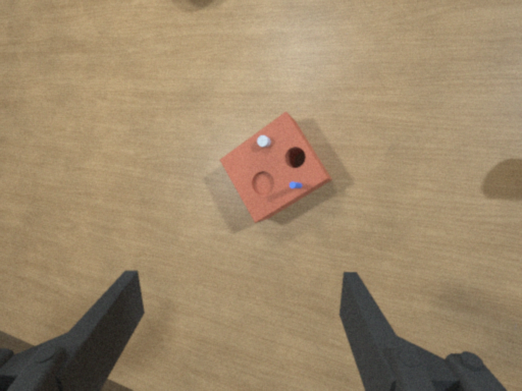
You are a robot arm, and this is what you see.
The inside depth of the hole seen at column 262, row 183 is 0.006 m.
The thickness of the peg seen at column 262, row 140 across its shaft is 0.011 m.
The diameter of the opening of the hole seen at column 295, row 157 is 0.021 m.
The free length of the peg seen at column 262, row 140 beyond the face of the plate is 0.009 m.
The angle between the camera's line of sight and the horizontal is 70°.
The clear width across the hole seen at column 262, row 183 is 0.025 m.
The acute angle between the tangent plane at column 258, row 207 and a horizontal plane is 0°.
